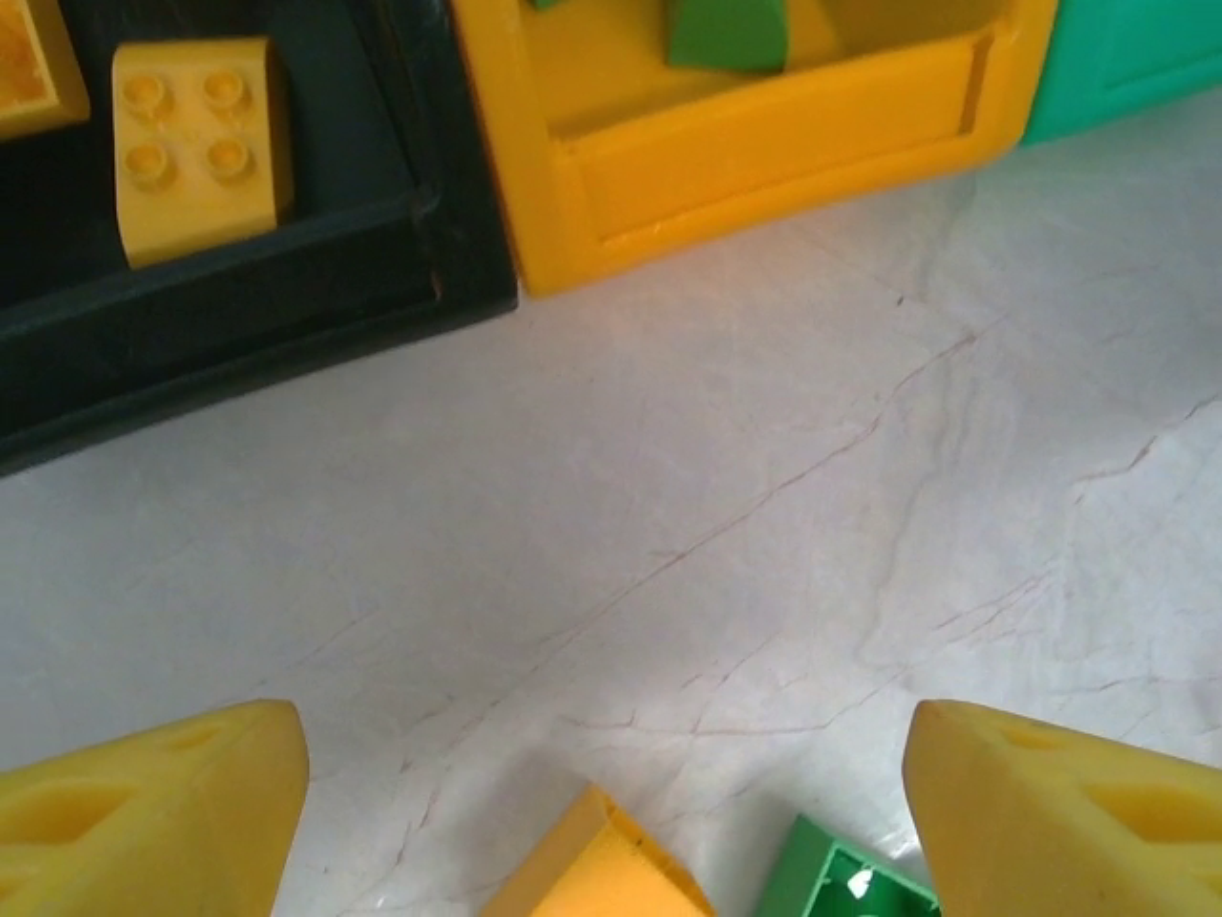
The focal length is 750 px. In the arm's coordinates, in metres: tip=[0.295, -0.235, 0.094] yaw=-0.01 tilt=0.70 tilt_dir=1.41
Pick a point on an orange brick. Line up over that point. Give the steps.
Orange brick: at (602, 870)
Where the gripper would land: (559, 697)
Offset right in the image ~ 0.005 m
Offset up in the image ~ -0.027 m
Image right, in the arm's axes = (cos(yaw), sin(yaw)) = (cos(-0.01), sin(-0.01)) = (1.000, -0.010)
Image up, in the arm's axes = (-sin(yaw), cos(yaw)) = (0.010, 1.000)
Move = offset right * image right + offset up * image up = 0.005 * (1.000, -0.010) + (-0.027) * (0.010, 1.000) = (0.005, -0.027) m
New position = tip + move = (0.295, -0.235) + (0.005, -0.027) = (0.300, -0.262) m
Length of the move = sqrt(0.005**2 + (-0.027)**2) = 0.027 m
Lined up to begin with (within 0.02 m)? 0.027 >= 0.02, so no
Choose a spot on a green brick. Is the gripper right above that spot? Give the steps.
Green brick: at (841, 883)
Where the gripper would land: (559, 697)
Offset right in the image ~ 0.055 m
Offset up in the image ~ -0.035 m
Image right, in the arm's axes = (cos(yaw), sin(yaw)) = (cos(-0.01), sin(-0.01)) = (1.000, -0.010)
Image up, in the arm's axes = (-sin(yaw), cos(yaw)) = (0.010, 1.000)
Move = offset right * image right + offset up * image up = 0.055 * (1.000, -0.010) + (-0.035) * (0.010, 1.000) = (0.055, -0.036) m
New position = tip + move = (0.295, -0.235) + (0.055, -0.036) = (0.350, -0.271) m
Length of the move = sqrt(0.055**2 + (-0.036)**2) = 0.066 m
Lined up (within 0.02 m)? 0.066 >= 0.02, so no
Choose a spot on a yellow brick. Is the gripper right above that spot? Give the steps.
Yellow brick: at (199, 149)
Where the gripper would land: (559, 697)
Offset right in the image ~ -0.080 m
Offset up in the image ~ 0.114 m
Image right, in the arm's axes = (cos(yaw), sin(yaw)) = (cos(-0.01), sin(-0.01)) = (1.000, -0.010)
Image up, in the arm's axes = (-sin(yaw), cos(yaw)) = (0.010, 1.000)
Move = offset right * image right + offset up * image up = -0.080 * (1.000, -0.010) + 0.114 * (0.010, 1.000) = (-0.079, 0.115) m
New position = tip + move = (0.295, -0.235) + (-0.079, 0.115) = (0.216, -0.120) m
Length of the move = sqrt((-0.079)**2 + 0.115**2) = 0.140 m
Lined up (within 0.02 m)? 0.140 >= 0.02, so no
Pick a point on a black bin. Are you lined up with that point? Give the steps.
Black bin: at (247, 306)
Where the gripper would land: (559, 697)
Offset right in the image ~ -0.062 m
Offset up in the image ~ 0.072 m
Image right, in the arm's axes = (cos(yaw), sin(yaw)) = (cos(-0.01), sin(-0.01)) = (1.000, -0.010)
Image up, in the arm's axes = (-sin(yaw), cos(yaw)) = (0.010, 1.000)
Move = offset right * image right + offset up * image up = -0.062 * (1.000, -0.010) + 0.072 * (0.010, 1.000) = (-0.061, 0.073) m
New position = tip + move = (0.295, -0.235) + (-0.061, 0.073) = (0.234, -0.162) m
Length of the move = sqrt((-0.061)**2 + 0.073**2) = 0.095 m
Lined up (within 0.02 m)? 0.095 >= 0.02, so no
